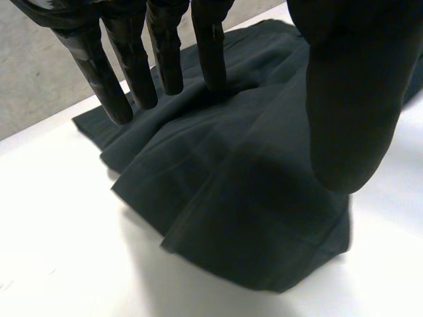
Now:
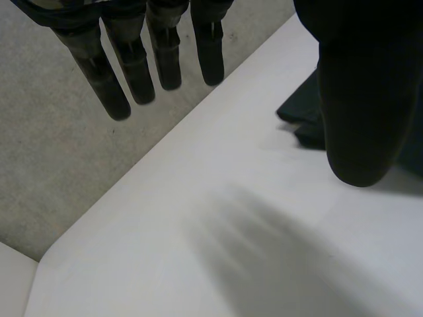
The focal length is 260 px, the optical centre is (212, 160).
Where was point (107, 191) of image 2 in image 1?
[16, 133]
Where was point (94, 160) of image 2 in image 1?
[8, 96]
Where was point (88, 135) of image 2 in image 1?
[7, 69]
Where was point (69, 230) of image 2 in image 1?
out of view
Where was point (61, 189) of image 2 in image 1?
out of view
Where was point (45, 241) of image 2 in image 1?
out of view
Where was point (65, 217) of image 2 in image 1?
out of view
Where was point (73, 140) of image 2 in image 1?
out of view
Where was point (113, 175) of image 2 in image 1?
[27, 118]
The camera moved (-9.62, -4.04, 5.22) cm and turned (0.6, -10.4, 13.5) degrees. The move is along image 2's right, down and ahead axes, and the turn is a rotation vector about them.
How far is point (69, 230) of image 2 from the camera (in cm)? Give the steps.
Same point in image 1: out of view, so can't triangulate
Depth by eye ≈ 62.9 cm
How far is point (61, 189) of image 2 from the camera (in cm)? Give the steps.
Same point in image 1: out of view, so can't triangulate
Depth by eye ≈ 62.9 cm
